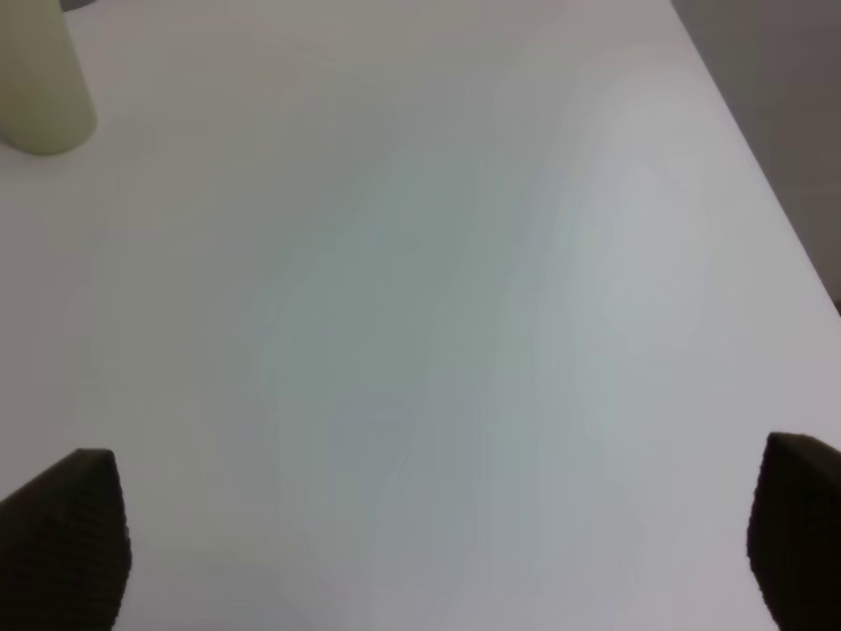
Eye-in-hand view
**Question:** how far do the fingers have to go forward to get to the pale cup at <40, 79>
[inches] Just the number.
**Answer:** 15.4

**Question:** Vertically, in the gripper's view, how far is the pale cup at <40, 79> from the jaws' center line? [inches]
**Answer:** up by 0.8

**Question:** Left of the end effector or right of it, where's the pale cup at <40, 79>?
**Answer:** left

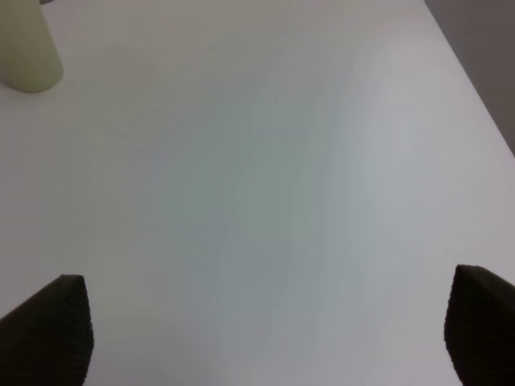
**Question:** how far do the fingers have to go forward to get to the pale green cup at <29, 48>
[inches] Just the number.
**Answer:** 15.5

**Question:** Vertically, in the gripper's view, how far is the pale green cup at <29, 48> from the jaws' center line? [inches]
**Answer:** up by 0.8

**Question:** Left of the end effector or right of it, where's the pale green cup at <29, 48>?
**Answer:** left

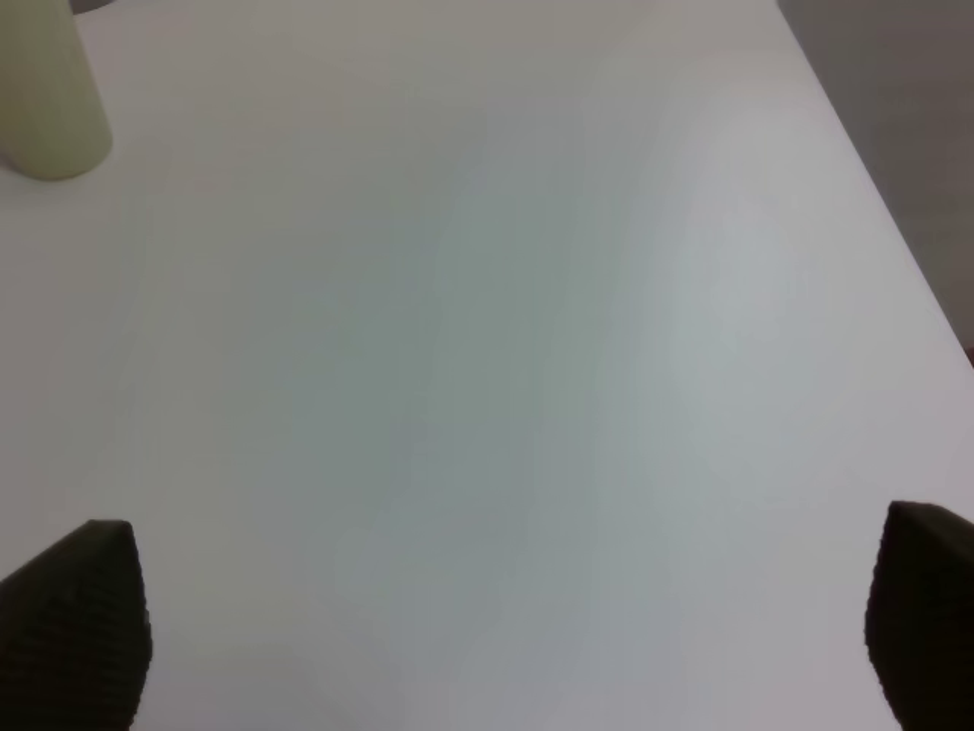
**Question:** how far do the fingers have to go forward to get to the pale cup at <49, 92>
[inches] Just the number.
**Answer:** 15.4

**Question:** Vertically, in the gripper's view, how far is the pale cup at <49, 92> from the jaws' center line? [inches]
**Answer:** up by 0.8

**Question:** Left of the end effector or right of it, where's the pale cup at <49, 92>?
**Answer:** left

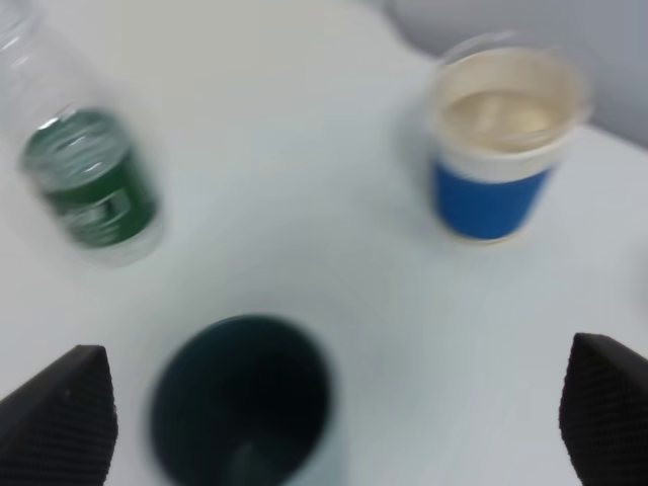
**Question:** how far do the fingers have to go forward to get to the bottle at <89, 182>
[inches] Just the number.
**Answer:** 8.9

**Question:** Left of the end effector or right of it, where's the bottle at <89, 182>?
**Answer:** left

